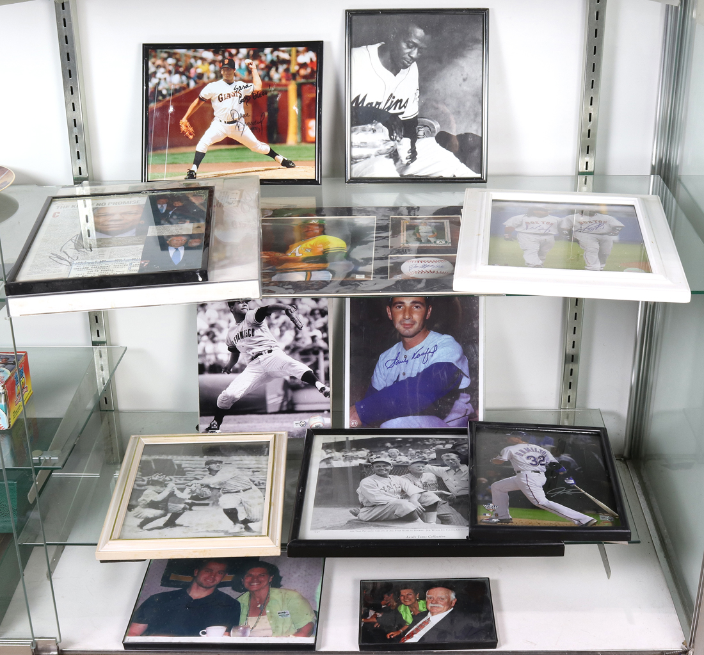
1. How long is it, the framed photograph at <568, 246>? Reply in plain English.
At its longest, the framed photograph at <568, 246> measures roughly 1 foot.
2. How long is the signed photograph at <118, 241>, measured along its longest visible side? Reply in plain English.
Tip to tip, the signed photograph at <118, 241> measures about 1 foot.
